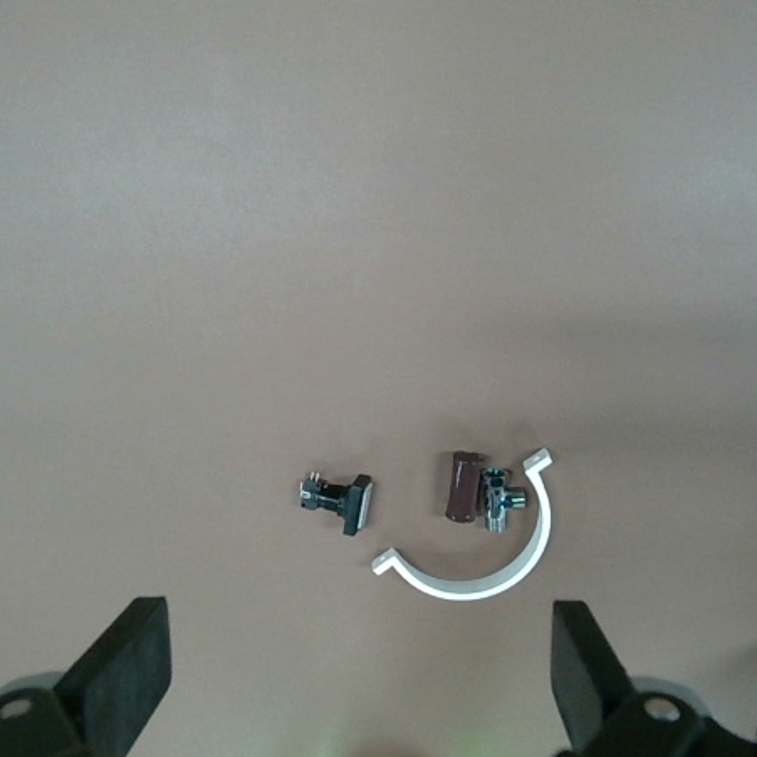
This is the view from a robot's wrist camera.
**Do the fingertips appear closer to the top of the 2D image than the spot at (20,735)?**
yes

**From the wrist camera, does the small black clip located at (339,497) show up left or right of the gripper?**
left

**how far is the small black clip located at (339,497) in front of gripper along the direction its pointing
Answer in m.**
0.437

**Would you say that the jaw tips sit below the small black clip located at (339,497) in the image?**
yes

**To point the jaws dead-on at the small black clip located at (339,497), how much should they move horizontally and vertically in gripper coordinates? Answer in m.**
0.048 to the left and 0.075 down

